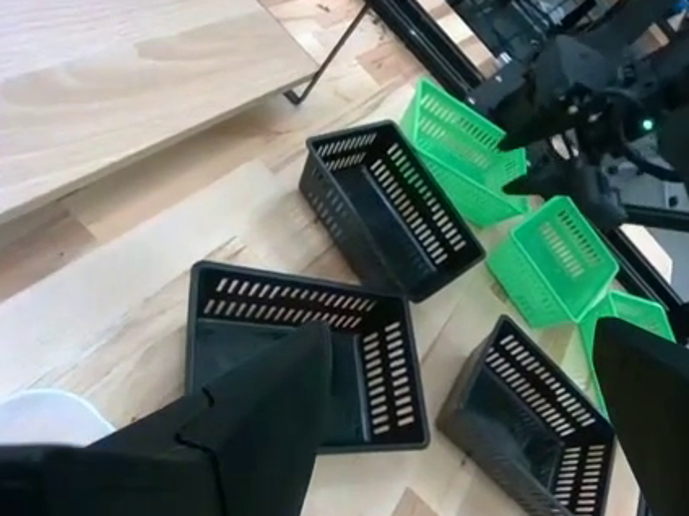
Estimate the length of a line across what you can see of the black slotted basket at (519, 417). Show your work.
True span: about 15.8 cm
Edge pixels: (465, 365), (605, 498)
Span in the image = sqrt((605 - 465)^2 + (498 - 365)^2) = 193 px
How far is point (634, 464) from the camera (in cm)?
9.1
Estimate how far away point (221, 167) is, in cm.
41.7
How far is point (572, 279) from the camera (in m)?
0.65
